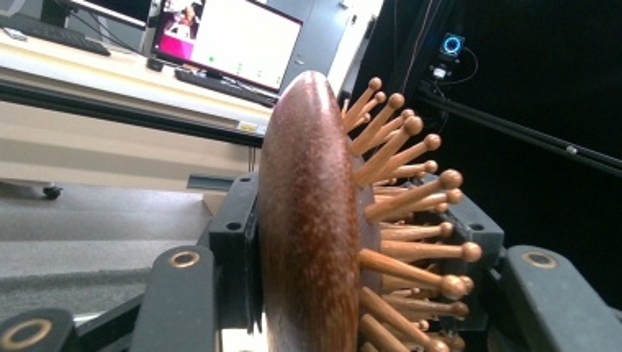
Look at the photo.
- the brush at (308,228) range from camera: 7 centimetres
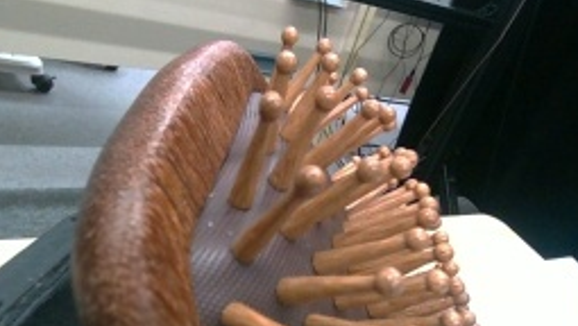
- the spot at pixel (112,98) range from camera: 182 centimetres
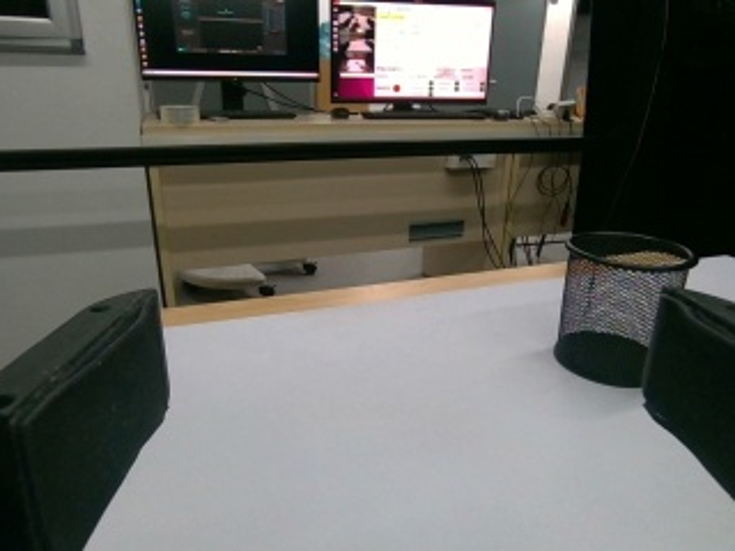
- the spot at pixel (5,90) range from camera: 116 centimetres
